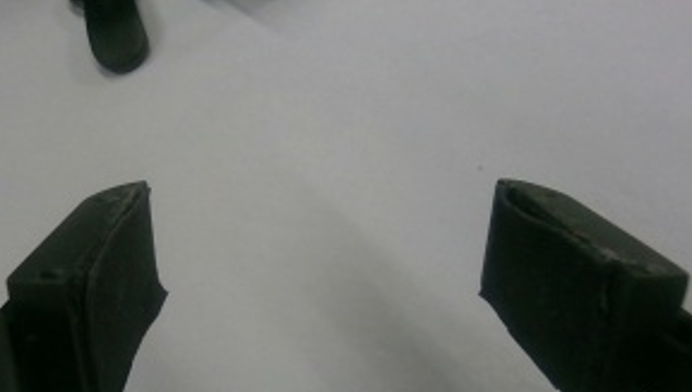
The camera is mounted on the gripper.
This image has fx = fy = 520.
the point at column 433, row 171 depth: 6.9 in
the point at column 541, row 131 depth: 7.1 in
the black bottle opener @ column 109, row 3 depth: 9.7 in
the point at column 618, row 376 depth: 3.1 in
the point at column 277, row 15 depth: 9.2 in
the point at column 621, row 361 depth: 3.0 in
